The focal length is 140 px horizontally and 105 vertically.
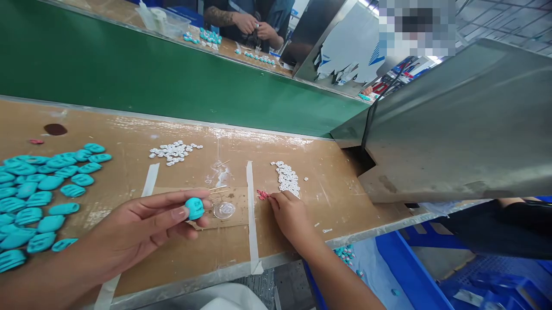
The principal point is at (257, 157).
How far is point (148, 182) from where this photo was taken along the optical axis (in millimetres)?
261

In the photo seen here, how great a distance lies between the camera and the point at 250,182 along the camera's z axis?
13.04 inches

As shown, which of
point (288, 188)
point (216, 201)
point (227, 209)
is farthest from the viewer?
point (288, 188)

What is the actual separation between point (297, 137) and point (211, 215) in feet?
1.383

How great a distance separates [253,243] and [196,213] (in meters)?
0.192

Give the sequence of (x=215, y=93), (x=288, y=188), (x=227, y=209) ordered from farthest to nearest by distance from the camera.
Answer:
(x=215, y=93)
(x=288, y=188)
(x=227, y=209)

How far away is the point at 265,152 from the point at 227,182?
0.532ft

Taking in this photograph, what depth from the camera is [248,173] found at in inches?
13.51

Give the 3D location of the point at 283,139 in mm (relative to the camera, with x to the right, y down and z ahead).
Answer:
(90, -80, 469)

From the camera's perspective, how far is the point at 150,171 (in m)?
0.272

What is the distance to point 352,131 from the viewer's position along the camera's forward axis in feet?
1.701

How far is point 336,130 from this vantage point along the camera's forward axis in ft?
1.942

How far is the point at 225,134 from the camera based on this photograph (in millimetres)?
394

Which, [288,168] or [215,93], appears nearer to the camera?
[288,168]

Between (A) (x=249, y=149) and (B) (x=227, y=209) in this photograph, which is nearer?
(B) (x=227, y=209)

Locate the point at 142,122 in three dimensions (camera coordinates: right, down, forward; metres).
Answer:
(-0.280, -0.114, 0.333)

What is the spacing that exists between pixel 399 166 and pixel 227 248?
521mm

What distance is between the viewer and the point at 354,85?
1.004 meters

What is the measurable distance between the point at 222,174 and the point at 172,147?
14.1cm

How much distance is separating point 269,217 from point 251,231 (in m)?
0.051

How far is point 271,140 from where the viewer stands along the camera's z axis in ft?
1.455

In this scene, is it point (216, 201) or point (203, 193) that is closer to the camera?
point (203, 193)

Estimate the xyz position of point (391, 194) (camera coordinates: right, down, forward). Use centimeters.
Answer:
(39.5, 14.7, 40.1)
